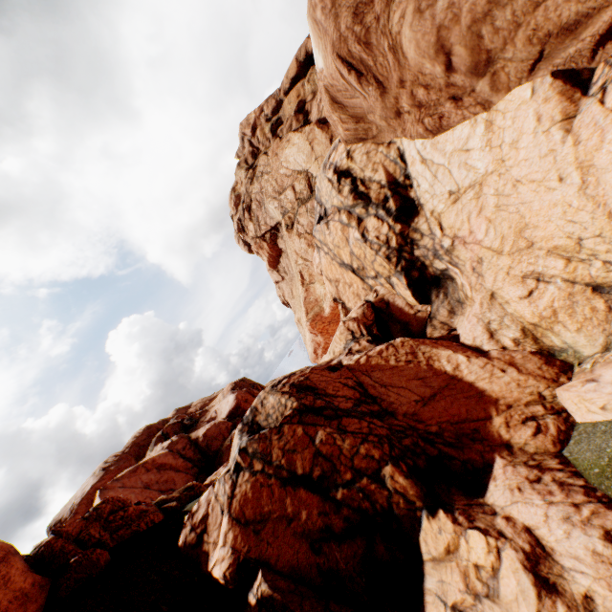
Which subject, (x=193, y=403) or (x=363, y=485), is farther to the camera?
(x=193, y=403)

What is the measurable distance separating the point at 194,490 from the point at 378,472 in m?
8.17

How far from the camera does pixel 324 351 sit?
1203 inches

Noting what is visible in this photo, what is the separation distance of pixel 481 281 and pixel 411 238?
3.28 m

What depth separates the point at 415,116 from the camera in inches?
421

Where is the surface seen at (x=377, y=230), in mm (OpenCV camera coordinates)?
(3034, -3197, 13031)

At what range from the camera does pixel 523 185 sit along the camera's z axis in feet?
27.0

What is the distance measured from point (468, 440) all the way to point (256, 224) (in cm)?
3081

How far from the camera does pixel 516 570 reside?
442 centimetres

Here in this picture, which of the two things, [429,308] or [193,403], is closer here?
[429,308]

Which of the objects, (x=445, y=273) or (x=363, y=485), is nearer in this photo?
(x=363, y=485)

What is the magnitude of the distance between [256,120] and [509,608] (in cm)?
4005

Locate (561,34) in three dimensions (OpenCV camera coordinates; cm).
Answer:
(581, -616, 695)

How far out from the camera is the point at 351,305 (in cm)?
1750

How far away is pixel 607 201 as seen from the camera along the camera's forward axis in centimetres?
639

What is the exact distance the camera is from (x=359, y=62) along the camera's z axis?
10797mm

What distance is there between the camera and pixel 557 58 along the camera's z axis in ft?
24.0

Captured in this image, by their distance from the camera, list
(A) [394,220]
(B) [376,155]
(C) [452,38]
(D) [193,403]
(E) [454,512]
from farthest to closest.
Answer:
(D) [193,403], (B) [376,155], (A) [394,220], (C) [452,38], (E) [454,512]

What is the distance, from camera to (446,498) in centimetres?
636

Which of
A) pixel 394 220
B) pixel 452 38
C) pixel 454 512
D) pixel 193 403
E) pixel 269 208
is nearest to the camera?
pixel 454 512

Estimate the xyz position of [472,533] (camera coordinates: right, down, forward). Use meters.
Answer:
(2.88, 3.93, 5.29)

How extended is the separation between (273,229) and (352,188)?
1985 cm

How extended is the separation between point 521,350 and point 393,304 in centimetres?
551
